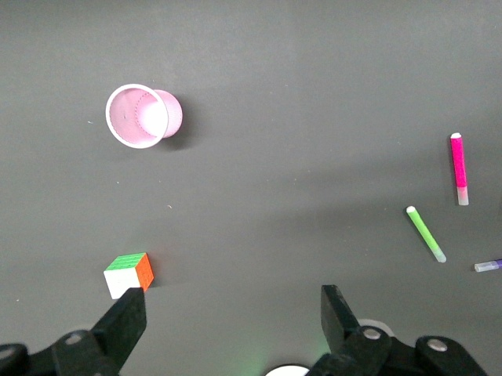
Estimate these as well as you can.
Q: I want a half-size crop that includes the pink cup. Which half do I discard, left or right?
A: Right
Q: If the camera swivels sideways, in which direction, right or left, does the pink cup get centred before it is lost?
A: Left
Q: Which of the pink cup or the cube at (129, 270) survives longer if the picture is cropped downward from its top?
A: The cube
Q: If you spun the picture half a turn, which of the pink cup or the cube at (129, 270) would sit higher in the frame?
A: The cube
